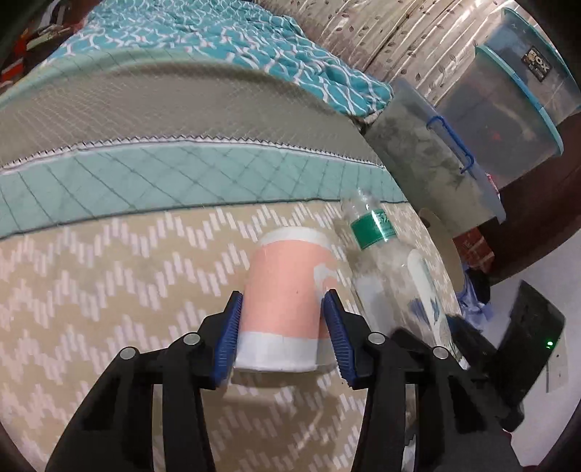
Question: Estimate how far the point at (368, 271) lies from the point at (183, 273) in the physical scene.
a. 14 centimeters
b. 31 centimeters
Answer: a.

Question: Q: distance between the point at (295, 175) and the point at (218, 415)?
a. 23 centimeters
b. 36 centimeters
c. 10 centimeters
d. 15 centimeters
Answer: a.

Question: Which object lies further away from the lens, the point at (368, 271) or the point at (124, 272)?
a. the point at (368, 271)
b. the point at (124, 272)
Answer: a.

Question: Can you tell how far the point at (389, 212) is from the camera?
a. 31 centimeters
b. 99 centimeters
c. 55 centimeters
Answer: a.

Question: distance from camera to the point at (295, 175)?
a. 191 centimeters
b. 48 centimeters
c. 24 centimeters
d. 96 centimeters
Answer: c.

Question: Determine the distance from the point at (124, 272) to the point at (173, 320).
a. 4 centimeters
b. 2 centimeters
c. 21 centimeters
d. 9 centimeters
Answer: a.

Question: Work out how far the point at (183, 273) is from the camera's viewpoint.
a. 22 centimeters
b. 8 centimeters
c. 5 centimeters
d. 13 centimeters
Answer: d.

